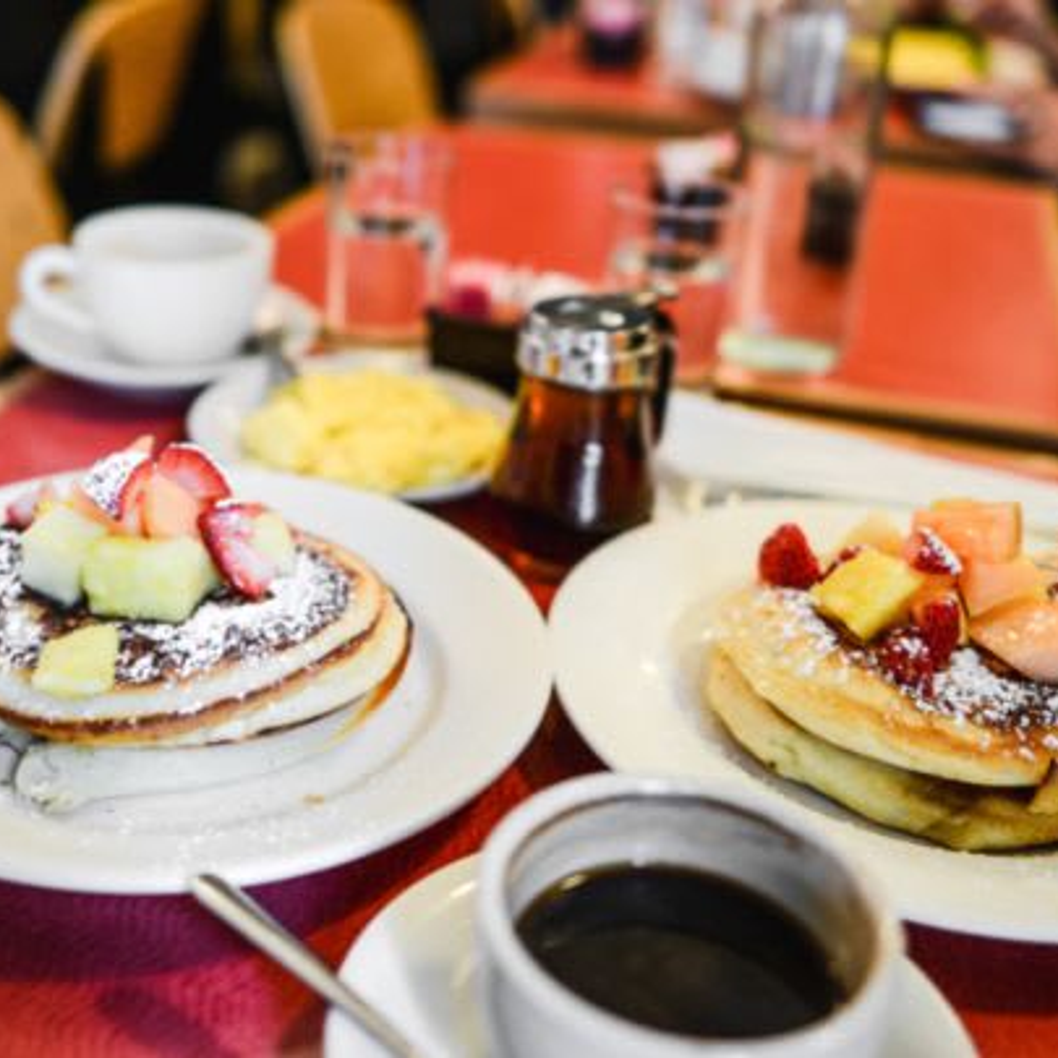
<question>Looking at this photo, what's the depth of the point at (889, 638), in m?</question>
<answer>Close to 0.691 meters.</answer>
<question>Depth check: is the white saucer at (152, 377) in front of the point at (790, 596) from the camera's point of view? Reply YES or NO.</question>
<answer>NO</answer>
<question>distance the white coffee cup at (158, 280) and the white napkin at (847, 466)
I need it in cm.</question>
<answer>Straight line: 33.0 centimeters.</answer>
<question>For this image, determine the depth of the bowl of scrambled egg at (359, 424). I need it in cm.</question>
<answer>I'd say 87.0 centimeters.</answer>
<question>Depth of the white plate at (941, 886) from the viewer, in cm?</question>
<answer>It's roughly 63.0 centimeters from the lens.</answer>
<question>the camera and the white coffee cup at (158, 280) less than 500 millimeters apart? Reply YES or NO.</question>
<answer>NO</answer>
